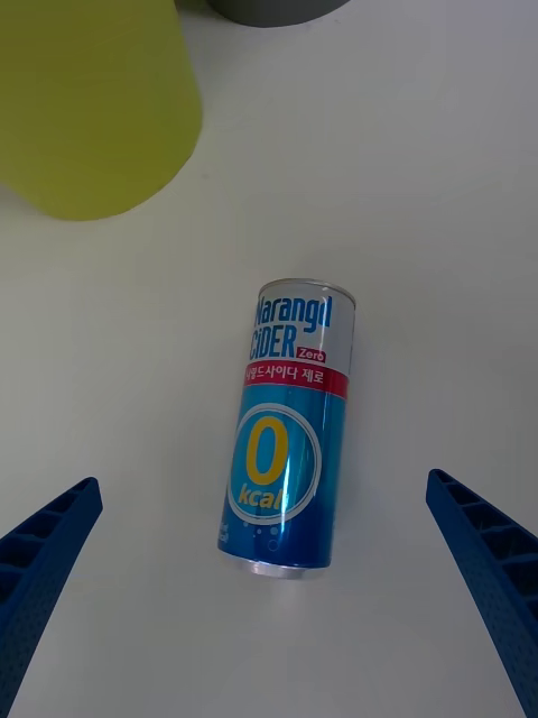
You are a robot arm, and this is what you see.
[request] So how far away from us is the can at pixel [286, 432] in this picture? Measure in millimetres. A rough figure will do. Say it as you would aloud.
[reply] One hundred ninety-four millimetres.
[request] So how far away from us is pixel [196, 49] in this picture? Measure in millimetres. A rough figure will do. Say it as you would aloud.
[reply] Three hundred fifty-five millimetres.
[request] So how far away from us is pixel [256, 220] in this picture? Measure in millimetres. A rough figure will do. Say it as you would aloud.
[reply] Two hundred ninety-two millimetres.
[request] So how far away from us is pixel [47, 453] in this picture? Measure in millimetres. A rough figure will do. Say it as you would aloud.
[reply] Two hundred seventy-one millimetres.
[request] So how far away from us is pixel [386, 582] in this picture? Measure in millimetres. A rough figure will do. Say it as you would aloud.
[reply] Two hundred twelve millimetres.
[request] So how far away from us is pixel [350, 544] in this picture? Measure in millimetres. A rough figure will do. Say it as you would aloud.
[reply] Two hundred twenty millimetres.
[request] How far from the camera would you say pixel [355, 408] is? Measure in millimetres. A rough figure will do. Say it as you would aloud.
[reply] Two hundred forty millimetres.
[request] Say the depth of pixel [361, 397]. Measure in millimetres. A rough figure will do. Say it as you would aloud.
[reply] Two hundred forty-one millimetres.
